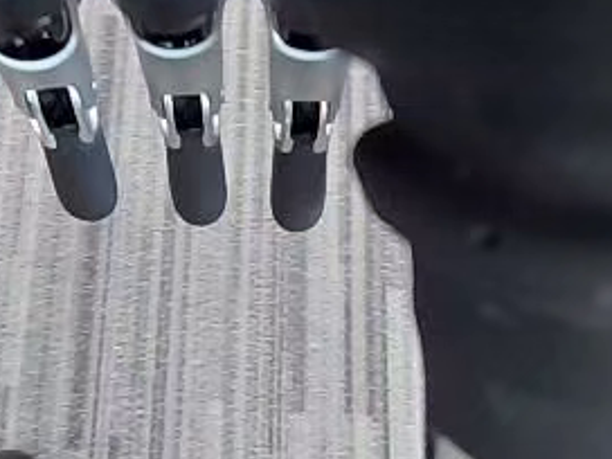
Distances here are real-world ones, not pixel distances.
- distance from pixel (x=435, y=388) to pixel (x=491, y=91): 1 in
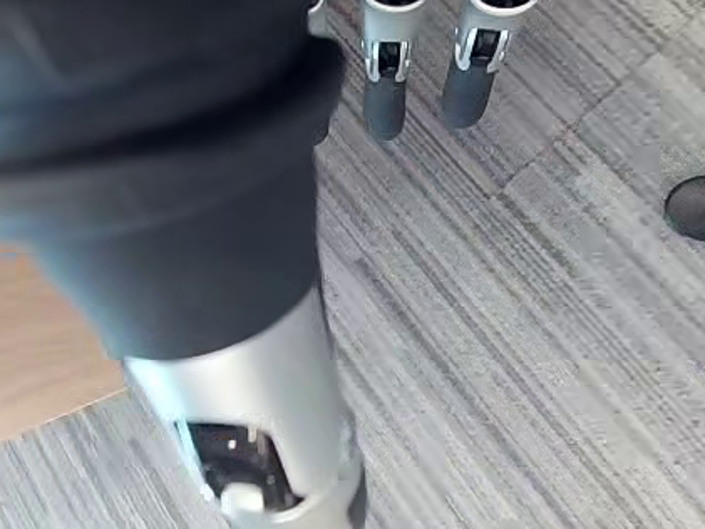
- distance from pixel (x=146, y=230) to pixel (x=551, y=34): 24 in
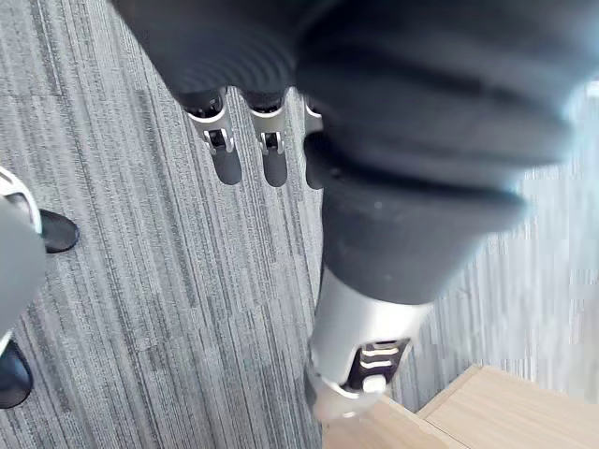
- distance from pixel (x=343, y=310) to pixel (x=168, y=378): 25 in
